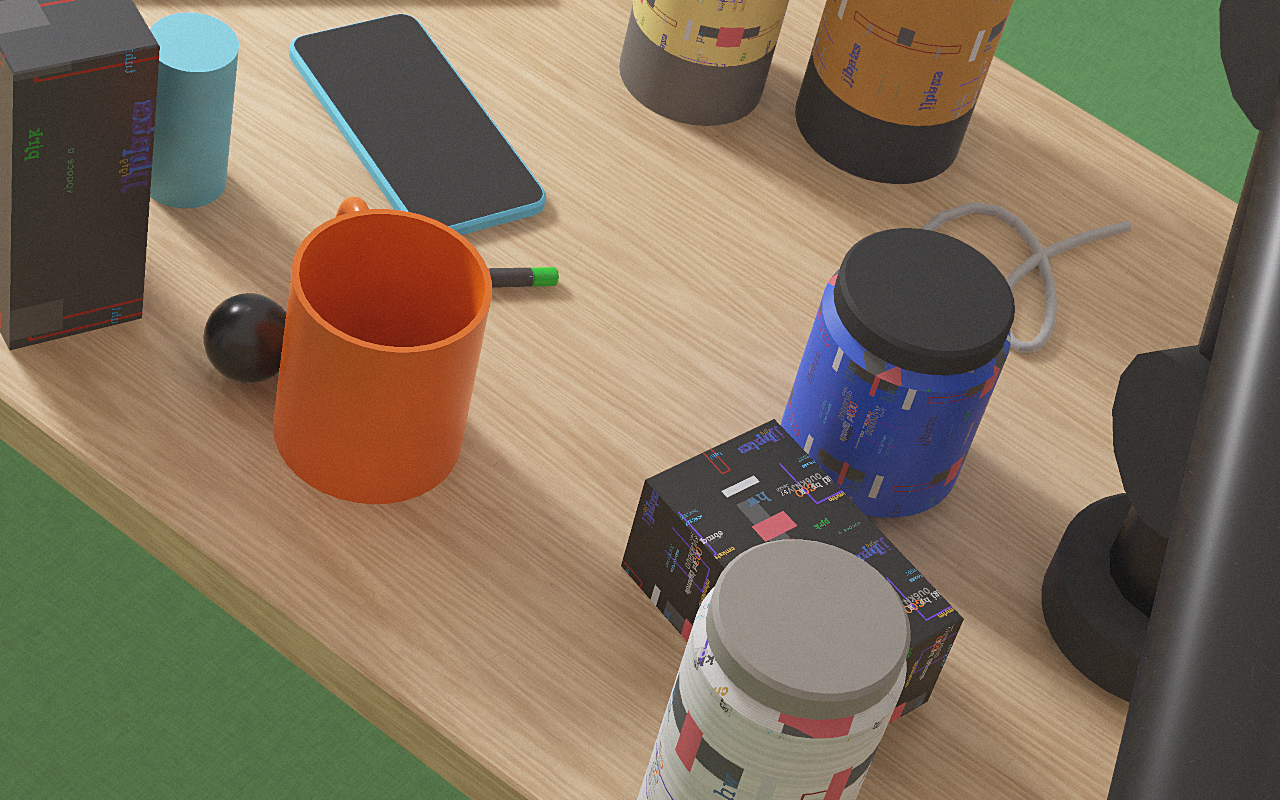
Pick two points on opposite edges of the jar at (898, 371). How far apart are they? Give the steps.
Physical size: about 8.2 cm
Opposite edges: (810, 335), (986, 407)
Size in the image = sqrt((986 - 810)^2 + (407 - 335)^2) = 190 px
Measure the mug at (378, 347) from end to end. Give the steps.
Physical size: about 12.7 cm
Opposite edges: (348, 500), (405, 211)
Size in the image = sqrt((405 - 348)^2 + (500 - 211)^2) = 295 px
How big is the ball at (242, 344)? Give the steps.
Physical size: about 3.8 cm
Opposite edges: (238, 381), (248, 293)
Size in the image = sqrt((248 - 238)^2 + (381 - 293)^2) = 89 px
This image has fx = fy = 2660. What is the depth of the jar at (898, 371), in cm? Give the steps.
Distance from the camera = focal length * physical size / size in the image = 2660 * 8.2 / 190 = 114.8 cm
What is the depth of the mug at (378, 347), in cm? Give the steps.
Distance from the camera = focal length * physical size / size in the image = 2660 * 12.7 / 295 = 114.5 cm
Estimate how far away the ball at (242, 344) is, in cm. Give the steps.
Distance from the camera = focal length * physical size / size in the image = 2660 * 3.8 / 89 = 113.6 cm
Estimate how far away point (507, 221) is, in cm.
127.8
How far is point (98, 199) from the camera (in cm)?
112.6
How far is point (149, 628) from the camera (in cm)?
201.2
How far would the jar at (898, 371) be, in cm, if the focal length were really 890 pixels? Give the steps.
Distance from the camera = focal length * physical size / size in the image = 890 * 8.2 / 190 = 38.4 cm
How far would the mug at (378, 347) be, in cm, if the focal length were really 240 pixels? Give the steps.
Distance from the camera = focal length * physical size / size in the image = 240 * 12.7 / 295 = 10.3 cm
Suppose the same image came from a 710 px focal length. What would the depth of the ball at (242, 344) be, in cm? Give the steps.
Distance from the camera = focal length * physical size / size in the image = 710 * 3.8 / 89 = 30.3 cm
